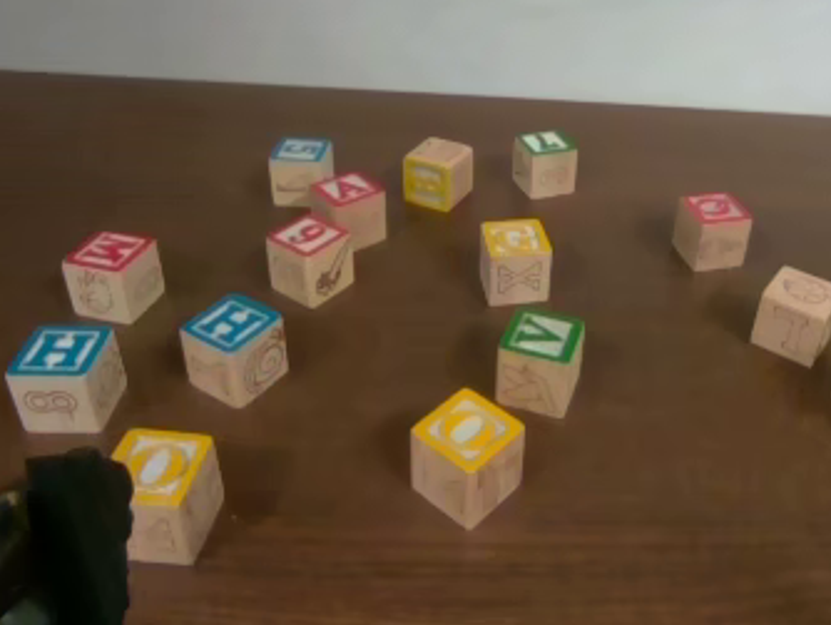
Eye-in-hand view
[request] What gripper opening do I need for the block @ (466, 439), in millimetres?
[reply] 45 mm.
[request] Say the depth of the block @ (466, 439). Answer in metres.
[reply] 0.29 m.
